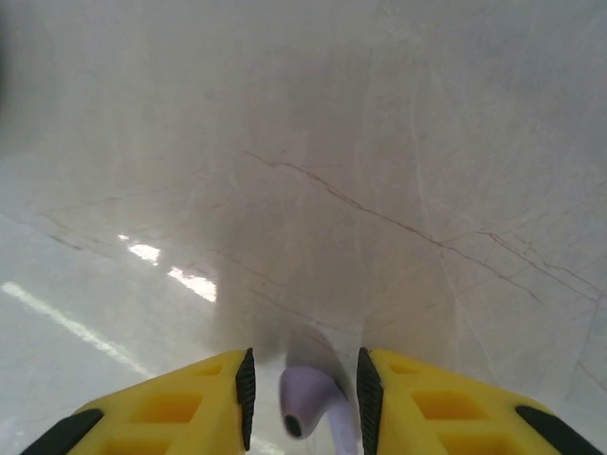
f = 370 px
Question: I'd like the distance from the camera to the pale lavender earbud at (308, 403). Report lengths in centimeters.
Answer: 9.2 centimeters

Question: how far away is the spot at pixel (35, 270) from the camera in this shot
Report lengths in centimeters.
Answer: 9.9 centimeters

Question: what depth is the spot at pixel (220, 281) at
Report lengths in centimeters.
Answer: 9.3 centimeters

Question: the depth at the spot at pixel (152, 39) (centimeters)?
Answer: 7.7 centimeters

Question: Give me the depth of the spot at pixel (227, 140). Report lengths in centimeters.
Answer: 8.1 centimeters

Question: Say the depth of the spot at pixel (177, 222). Report lengths in centimeters.
Answer: 8.9 centimeters

